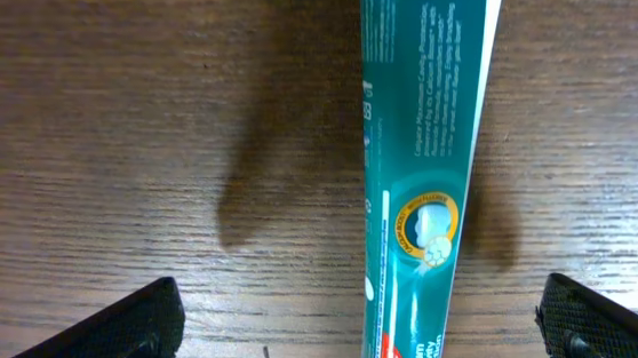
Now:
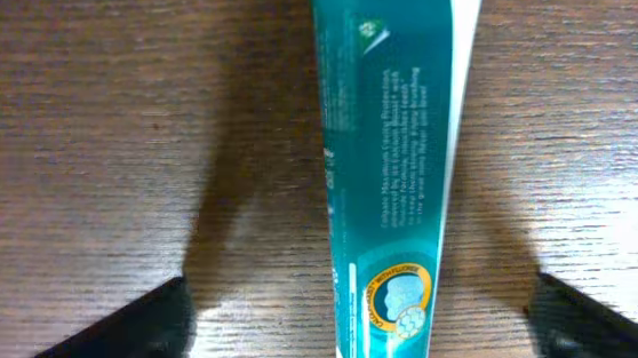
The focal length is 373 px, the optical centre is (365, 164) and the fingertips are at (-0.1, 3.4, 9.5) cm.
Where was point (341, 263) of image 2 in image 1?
[375, 192]
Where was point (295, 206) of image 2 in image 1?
[330, 146]
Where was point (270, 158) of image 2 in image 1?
[308, 99]
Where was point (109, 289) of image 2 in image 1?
[156, 223]
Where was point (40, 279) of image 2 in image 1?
[96, 211]
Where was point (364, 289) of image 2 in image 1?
[396, 216]
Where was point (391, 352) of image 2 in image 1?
[419, 279]
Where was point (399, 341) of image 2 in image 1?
[426, 268]
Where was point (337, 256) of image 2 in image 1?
[372, 186]
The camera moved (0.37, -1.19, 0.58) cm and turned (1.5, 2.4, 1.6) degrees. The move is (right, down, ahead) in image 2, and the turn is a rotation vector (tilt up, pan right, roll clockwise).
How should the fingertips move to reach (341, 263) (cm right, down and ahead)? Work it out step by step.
Match in image 1: (375, 192)
Lens distortion: small
Corrected for the turn = (375, 192) rotated by (-1.5, -2.4, -1.6) degrees = (360, 202)
Shift in y = 202 - 263 = -61 px
Pixels from centre = 202 - 164 = 38 px
Depth = (focal length * move down - pixels from centre * move ahead) / shift = (373 * (-1.19) - 38 * 0.58) / (-61) = (-443.87 - 22.04) / (-61) = -465.91 / (-61) = 7.6 cm
Right of the camera = (x - centre x) * depth / focal length = (341 - 365) * 7.6 / 373 = -0.5 cm
Down from the camera = (y - centre y) * depth / focal length = (263 - 164) * 7.6 / 373 = 2.0 cm
From the fingertips = (right, down, depth) - fingertips = (-0.5, 2.0, 7.6) - (-0.1, 3.4, 9.5) = (-0.4, -1.4, -1.9) cm
Between the fingers? no
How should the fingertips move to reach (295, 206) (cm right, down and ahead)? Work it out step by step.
Match in image 1: (330, 146)
Lens distortion: small
Corrected for the turn = (330, 146) rotated by (-1.5, -2.4, -1.6) degrees = (314, 157)
Shift in y = 157 - 206 = -49 px
Pixels from centre = 157 - 164 = -7 px
Depth = (focal length * move down - pixels from centre * move ahead) / shift = (373 * (-1.19) - (-7) * 0.58) / (-49) = (-443.87 - (-4.06)) / (-49) = -439.81 / (-49) = 9.0 cm
Right of the camera = (x - centre x) * depth / focal length = (295 - 365) * 9.0 / 373 = -1.7 cm
Down from the camera = (y - centre y) * depth / focal length = (206 - 164) * 9.0 / 373 = 1.0 cm
From the fingertips = (right, down, depth) - fingertips = (-1.7, 1.0, 9.0) - (-0.1, 3.4, 9.5) = (-1.6, -2.4, -0.5) cm
Between the fingers? no
